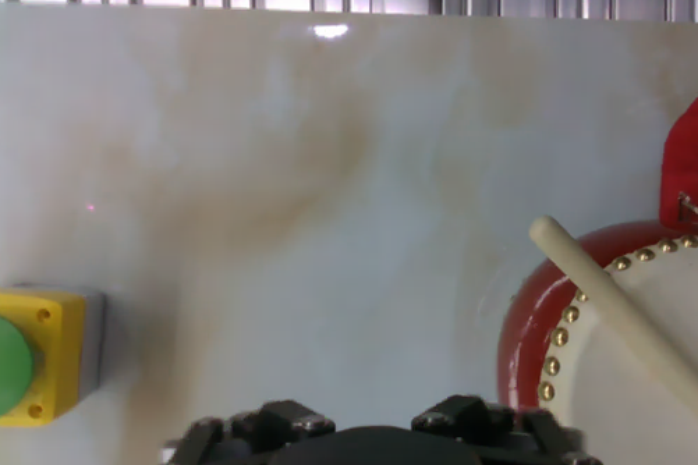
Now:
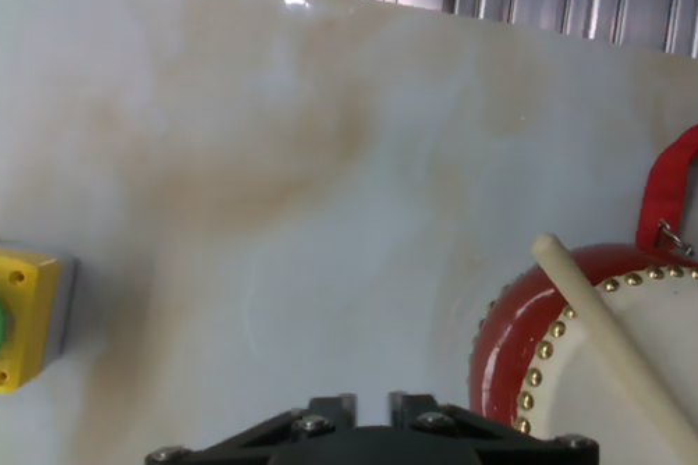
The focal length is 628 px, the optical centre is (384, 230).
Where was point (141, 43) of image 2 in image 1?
[144, 83]
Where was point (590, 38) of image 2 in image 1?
[584, 17]
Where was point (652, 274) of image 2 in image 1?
[665, 248]
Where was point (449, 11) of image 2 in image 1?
[436, 12]
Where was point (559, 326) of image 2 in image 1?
[572, 311]
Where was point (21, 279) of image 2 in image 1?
[47, 316]
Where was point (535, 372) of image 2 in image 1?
[553, 360]
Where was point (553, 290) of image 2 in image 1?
[566, 275]
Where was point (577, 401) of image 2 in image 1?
[599, 386]
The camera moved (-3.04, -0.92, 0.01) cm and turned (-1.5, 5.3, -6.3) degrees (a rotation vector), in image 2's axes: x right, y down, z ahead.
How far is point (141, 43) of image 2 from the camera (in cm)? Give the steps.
In image 1: (144, 83)
Lens distortion: small
With the camera's turn undone = (144, 83) rotated by (1.5, -5.3, 6.3) degrees = (93, 29)
Disparity in x = 93 − 141 = -48 px
Pixels from centre = 93 − 384 = -291 px
Depth = (focal length × move right − pixels from centre × move ahead) / disparity = (628 × (-3.04) − (-291) × 0.01) / (-48) = (-1909.12 − (-2.91)) / (-48) = -1906.21 / (-48) = 39.7 cm
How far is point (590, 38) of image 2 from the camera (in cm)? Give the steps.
In image 1: (584, 17)
Lens distortion: small
With the camera's turn undone = (584, 17) rotated by (1.5, -5.3, 6.3) degrees = (546, 24)
Disparity in x = 546 − 590 = -44 px
Pixels from centre = 546 − 384 = 162 px
Depth = (focal length × move right − pixels from centre × move ahead) / disparity = (628 × (-3.04) − 162 × 0.01) / (-44) = (-1909.12 − 1.62) / (-44) = -1910.74 / (-44) = 43.4 cm
